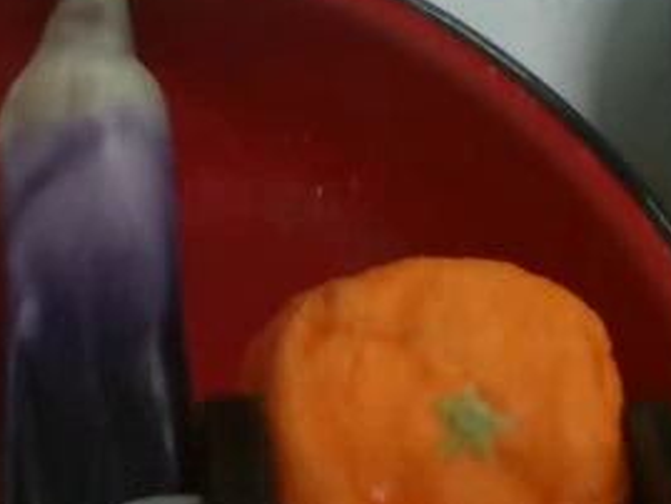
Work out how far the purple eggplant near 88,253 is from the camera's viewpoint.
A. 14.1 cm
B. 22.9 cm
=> B
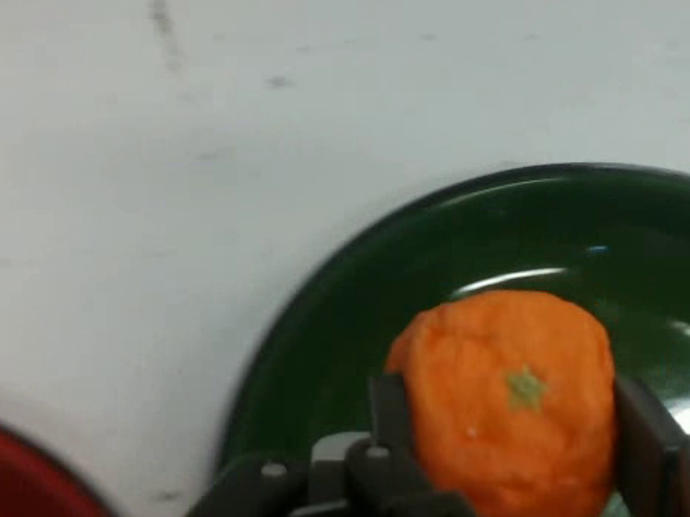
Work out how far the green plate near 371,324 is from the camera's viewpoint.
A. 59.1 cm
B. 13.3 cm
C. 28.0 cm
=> C
